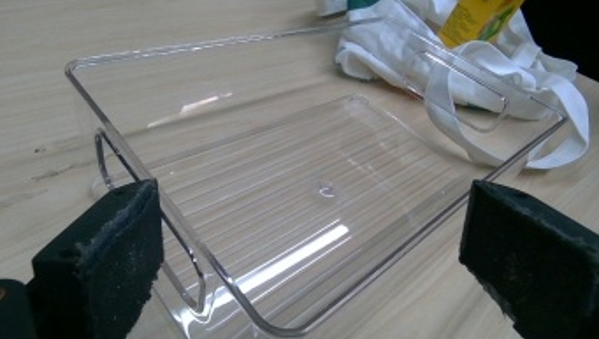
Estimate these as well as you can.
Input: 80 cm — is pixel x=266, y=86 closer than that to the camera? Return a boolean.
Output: true
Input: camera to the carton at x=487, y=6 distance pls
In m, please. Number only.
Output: 0.415
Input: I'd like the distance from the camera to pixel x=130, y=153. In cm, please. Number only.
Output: 13.3
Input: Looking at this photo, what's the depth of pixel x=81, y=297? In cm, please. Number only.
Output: 6.0
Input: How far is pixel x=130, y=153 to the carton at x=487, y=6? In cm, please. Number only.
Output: 41.8
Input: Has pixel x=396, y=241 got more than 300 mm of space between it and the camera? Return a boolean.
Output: false
